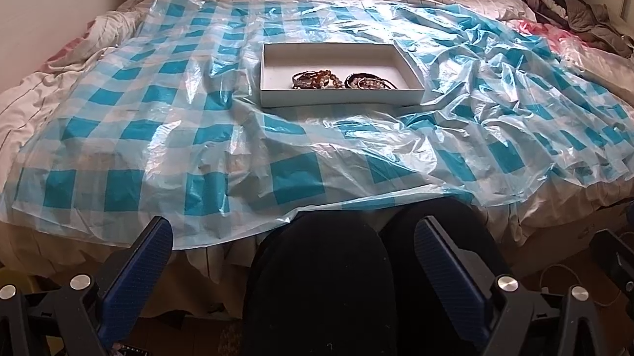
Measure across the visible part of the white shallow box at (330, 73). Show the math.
Real span ≈ 31.0 cm
Endpoints: (261, 75), (417, 72)
Span in the image = √((417 − 261)² + (75 − 72)²) = 156 px
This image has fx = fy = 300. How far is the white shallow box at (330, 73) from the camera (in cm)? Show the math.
Distance from the camera = focal length × real span / span in the image = 300 × 31.0 / 156 = 59.6 cm
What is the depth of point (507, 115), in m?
0.457
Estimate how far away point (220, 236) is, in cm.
31.4
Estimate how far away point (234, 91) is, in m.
0.530
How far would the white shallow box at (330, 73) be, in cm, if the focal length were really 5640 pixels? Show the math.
Distance from the camera = focal length × real span / span in the image = 5640 × 31.0 / 156 = 1120.8 cm
